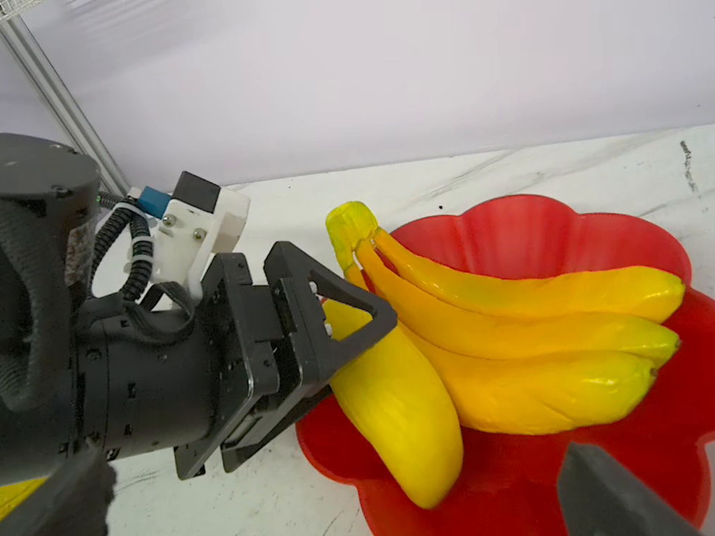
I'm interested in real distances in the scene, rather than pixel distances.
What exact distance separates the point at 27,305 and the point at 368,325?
0.499 feet

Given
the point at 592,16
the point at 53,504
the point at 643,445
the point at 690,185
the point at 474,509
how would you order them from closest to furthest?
the point at 53,504 < the point at 643,445 < the point at 474,509 < the point at 690,185 < the point at 592,16

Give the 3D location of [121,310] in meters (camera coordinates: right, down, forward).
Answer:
(-0.104, 0.016, 0.209)

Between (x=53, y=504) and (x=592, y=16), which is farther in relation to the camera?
(x=592, y=16)

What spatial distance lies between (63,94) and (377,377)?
0.78 metres

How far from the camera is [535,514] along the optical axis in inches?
10.14

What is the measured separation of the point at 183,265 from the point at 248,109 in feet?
1.48

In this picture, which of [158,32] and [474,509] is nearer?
[474,509]

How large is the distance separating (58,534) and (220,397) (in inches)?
5.32

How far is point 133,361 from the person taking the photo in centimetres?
19.7

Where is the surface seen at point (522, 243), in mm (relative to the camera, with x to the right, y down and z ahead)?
(126, -20, 379)

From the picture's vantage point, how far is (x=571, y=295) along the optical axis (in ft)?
1.01

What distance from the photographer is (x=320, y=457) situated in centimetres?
28.8

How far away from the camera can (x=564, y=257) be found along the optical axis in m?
0.36

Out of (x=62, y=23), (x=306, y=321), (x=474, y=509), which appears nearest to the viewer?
(x=306, y=321)

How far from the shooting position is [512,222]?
1.259 feet

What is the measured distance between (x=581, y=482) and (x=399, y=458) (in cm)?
18.1

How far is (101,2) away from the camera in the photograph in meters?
0.61

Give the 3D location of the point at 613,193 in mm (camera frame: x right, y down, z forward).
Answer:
(221, -63, 426)

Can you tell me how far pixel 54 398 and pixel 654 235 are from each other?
334 mm

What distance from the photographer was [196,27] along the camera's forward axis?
589 mm

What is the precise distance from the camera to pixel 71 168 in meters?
0.15

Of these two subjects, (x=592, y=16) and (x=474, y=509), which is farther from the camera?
(x=592, y=16)
